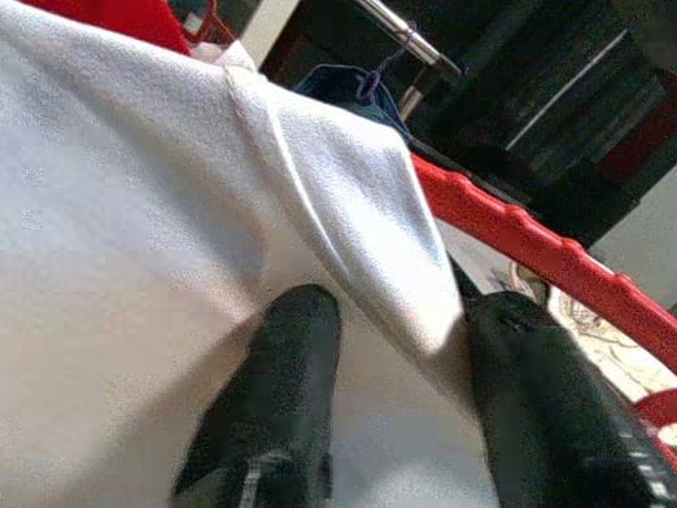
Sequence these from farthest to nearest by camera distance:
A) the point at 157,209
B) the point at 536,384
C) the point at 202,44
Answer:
the point at 202,44 → the point at 157,209 → the point at 536,384

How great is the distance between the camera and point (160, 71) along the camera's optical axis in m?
0.081

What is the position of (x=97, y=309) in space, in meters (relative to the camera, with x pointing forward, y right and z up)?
(0.093, -0.042, -0.010)

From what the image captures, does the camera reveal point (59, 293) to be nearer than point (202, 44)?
Yes

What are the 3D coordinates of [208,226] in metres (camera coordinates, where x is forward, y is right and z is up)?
(0.096, -0.023, 0.005)

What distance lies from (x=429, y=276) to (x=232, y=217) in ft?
0.122

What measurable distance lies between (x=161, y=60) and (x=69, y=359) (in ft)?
0.181

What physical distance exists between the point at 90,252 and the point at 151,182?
1.6 centimetres

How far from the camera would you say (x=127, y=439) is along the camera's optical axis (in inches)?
4.01

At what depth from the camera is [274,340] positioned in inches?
3.02

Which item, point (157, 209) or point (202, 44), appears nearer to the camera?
point (157, 209)

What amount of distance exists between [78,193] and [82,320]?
0.072ft

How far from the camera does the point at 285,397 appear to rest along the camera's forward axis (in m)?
0.066

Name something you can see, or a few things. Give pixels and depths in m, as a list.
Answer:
- white cloth (367, 206): 0.094 m

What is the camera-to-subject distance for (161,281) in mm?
95

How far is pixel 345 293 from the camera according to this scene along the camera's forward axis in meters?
0.094

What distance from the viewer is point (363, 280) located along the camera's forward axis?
3.59 inches

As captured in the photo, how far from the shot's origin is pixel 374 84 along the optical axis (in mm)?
613
